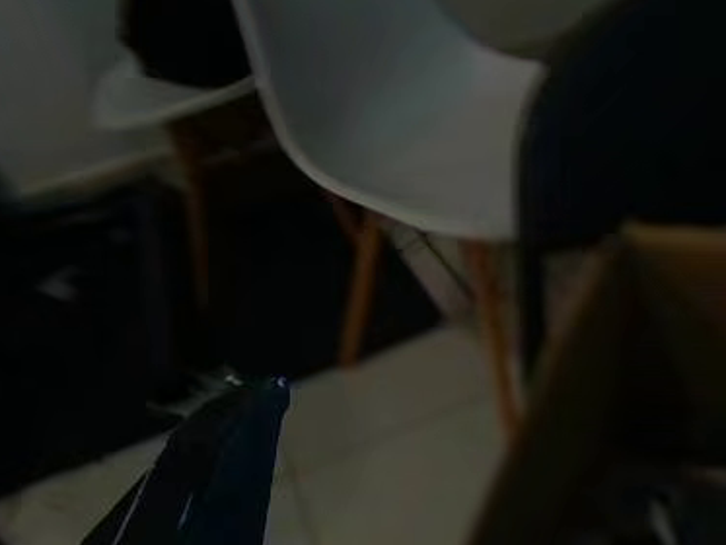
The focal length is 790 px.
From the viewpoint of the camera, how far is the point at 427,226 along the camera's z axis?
0.850m

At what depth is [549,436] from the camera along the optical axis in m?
0.427

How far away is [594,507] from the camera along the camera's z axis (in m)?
0.504

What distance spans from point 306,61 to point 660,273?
667 millimetres

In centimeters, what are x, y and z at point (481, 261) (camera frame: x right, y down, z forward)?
(15.0, -1.4, 98.4)

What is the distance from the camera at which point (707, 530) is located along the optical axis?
1.179 feet

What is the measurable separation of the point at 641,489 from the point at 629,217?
182 mm

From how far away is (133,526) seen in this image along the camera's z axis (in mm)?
79

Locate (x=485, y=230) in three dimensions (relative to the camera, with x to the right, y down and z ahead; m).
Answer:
(0.131, -0.045, 0.832)

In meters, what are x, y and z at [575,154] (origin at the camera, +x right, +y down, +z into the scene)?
(0.140, -0.078, 0.507)

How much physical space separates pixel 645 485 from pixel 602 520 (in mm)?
45

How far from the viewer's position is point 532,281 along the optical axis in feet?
1.755

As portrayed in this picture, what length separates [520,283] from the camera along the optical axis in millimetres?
539

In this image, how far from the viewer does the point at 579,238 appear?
0.513 meters

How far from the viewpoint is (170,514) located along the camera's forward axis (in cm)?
7.9
